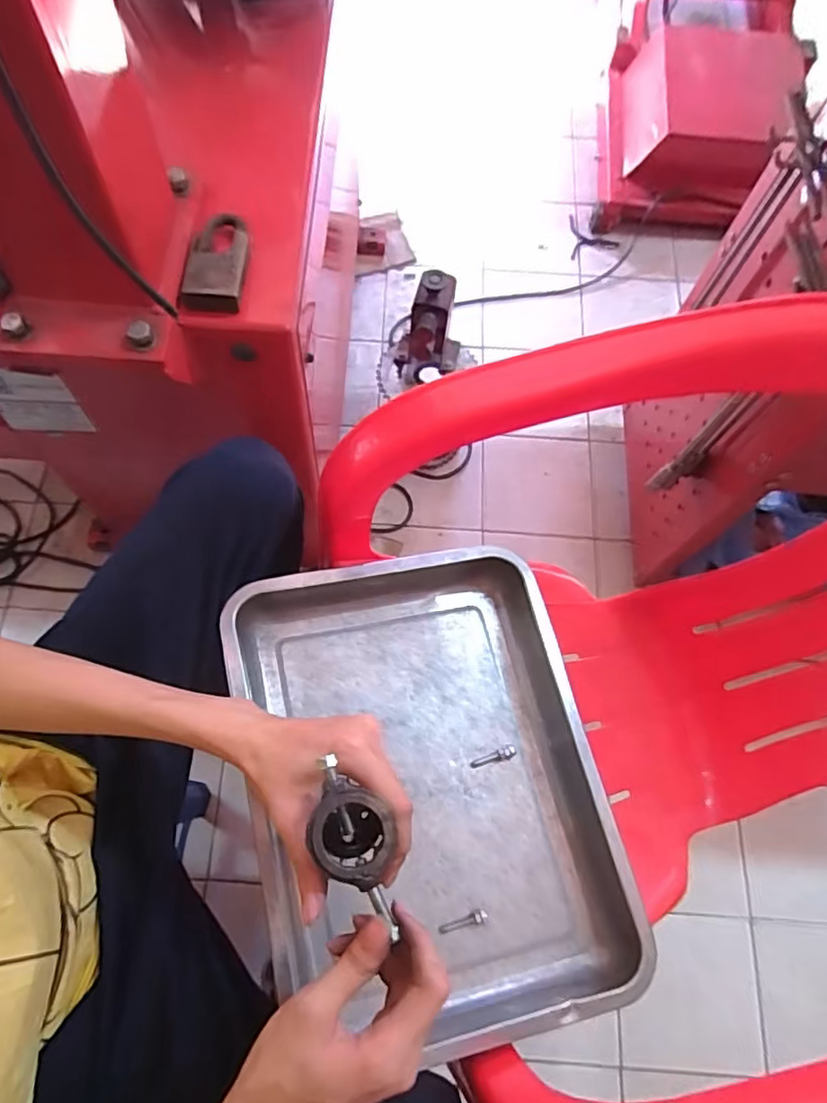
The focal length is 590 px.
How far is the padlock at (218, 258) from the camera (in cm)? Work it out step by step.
Opposite edges: (228, 213), (206, 313)
True size ≈ 9.0 cm
Size in the image = √((228 − 206)² + (313 − 213)²) = 102 px
Distance = focal length × true size ÷ size in the image = 590 × 9.0 ÷ 102 = 52.1 cm
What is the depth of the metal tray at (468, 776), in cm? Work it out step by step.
Opposite edges: (340, 569), (492, 1049)
True size ≈ 43.5 cm
Size in the image = √((492 − 340)² + (1049 − 569)²) = 503 px
Distance = focal length × true size ÷ size in the image = 590 × 43.5 ÷ 503 = 51.0 cm
